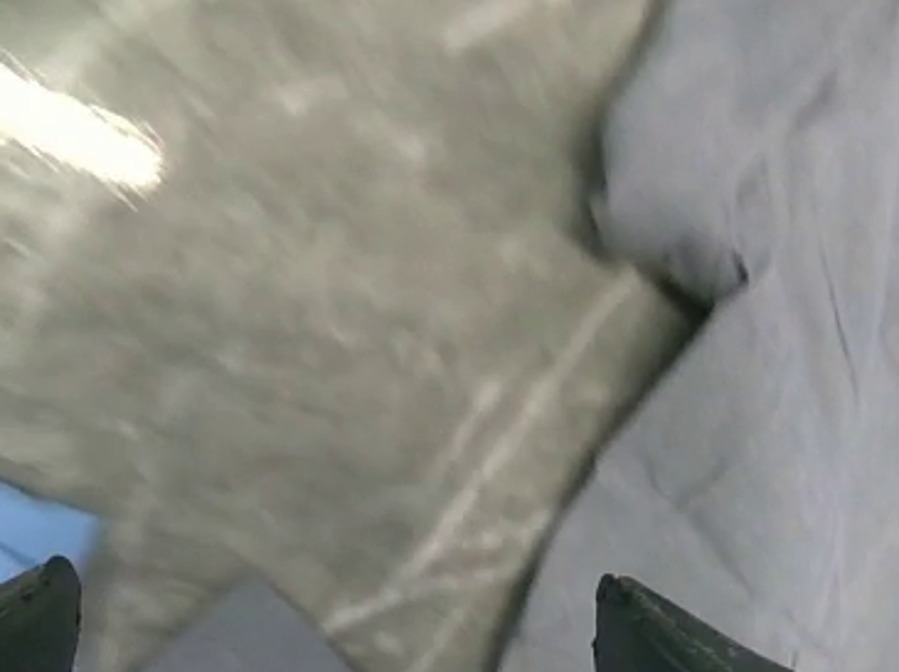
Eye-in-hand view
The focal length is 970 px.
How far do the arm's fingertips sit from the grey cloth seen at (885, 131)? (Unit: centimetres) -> about 22.7 cm
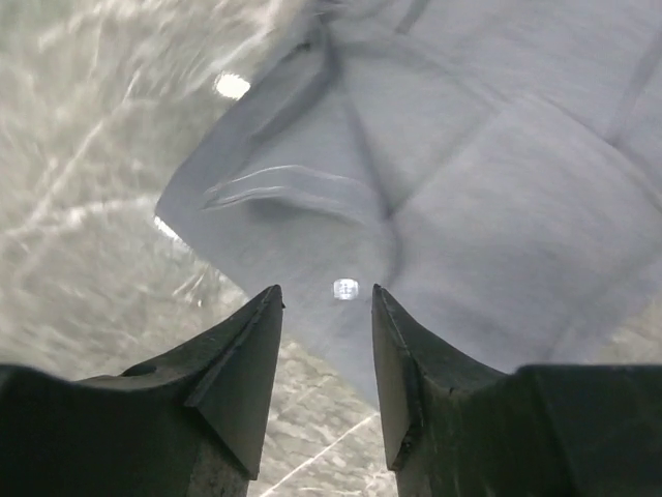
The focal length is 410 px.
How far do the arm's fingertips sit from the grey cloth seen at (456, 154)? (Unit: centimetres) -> about 15.3 cm
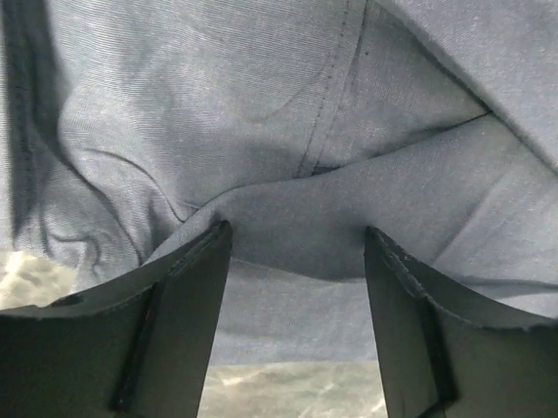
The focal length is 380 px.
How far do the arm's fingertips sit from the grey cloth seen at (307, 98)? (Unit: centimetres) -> about 5.3 cm
